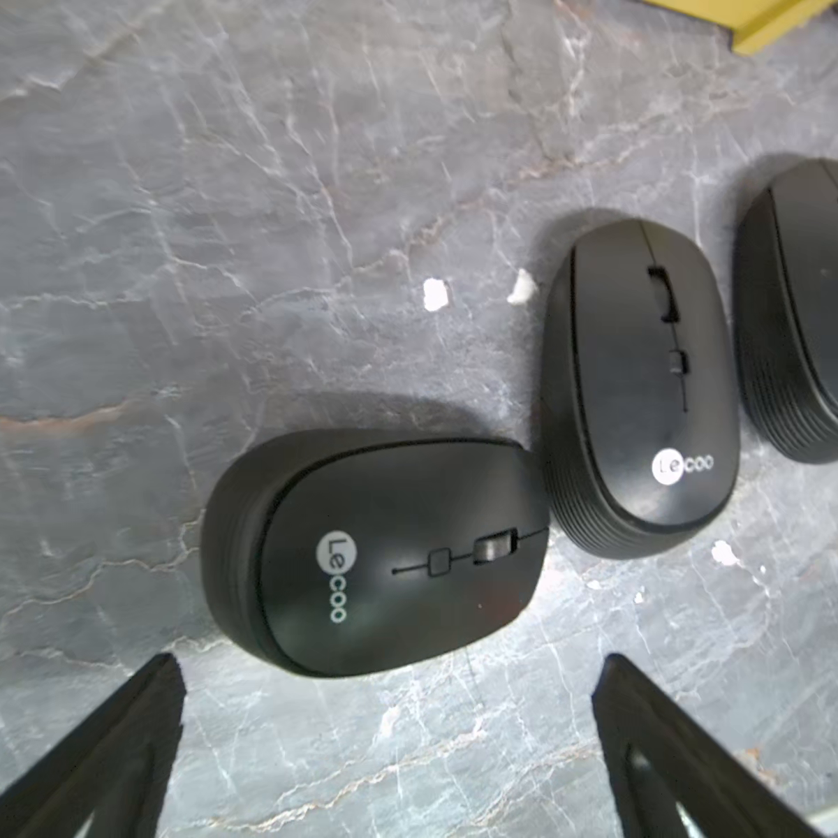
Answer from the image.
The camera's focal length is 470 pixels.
In the approach direction, what's the distance between the fingertips and the mice at (639, 391)? Reply in plain English.
5.6 cm from the fingertips.
Does the extended centerline of the gripper come within 5 cm of the mice at (639, 391)?
no
